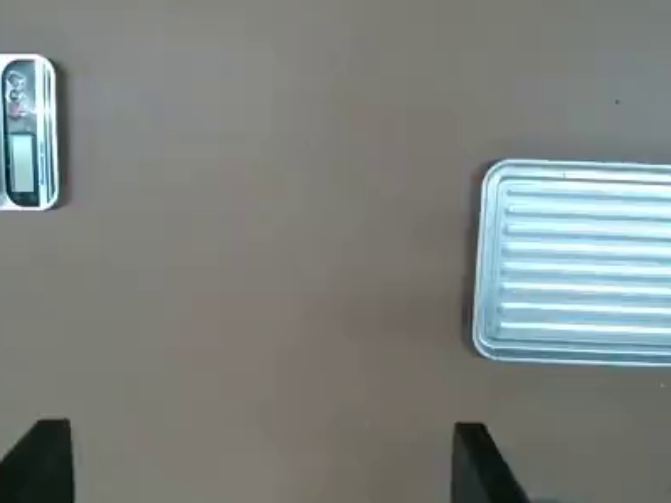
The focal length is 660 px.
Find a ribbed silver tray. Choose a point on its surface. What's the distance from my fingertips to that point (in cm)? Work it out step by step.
Where the fingertips would meet: pixel (267, 433), depth ~ 15.6 cm
Ribbed silver tray: pixel (611, 263), depth ~ 64.0 cm
Forward = object depth - fingertip depth = 64.0 - 15.6 = 48.4 cm
Right of the fingertips ~ 31.3 cm
Down from the fingertips ~ -0.9 cm
Distance = sqrt(forward**2 + right**2 + down**2) = sqrt(48.4**2 + 31.3**2 + (-0.9)**2) = 57.6 cm
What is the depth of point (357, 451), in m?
0.669
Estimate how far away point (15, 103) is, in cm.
62.2
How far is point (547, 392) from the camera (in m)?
0.658
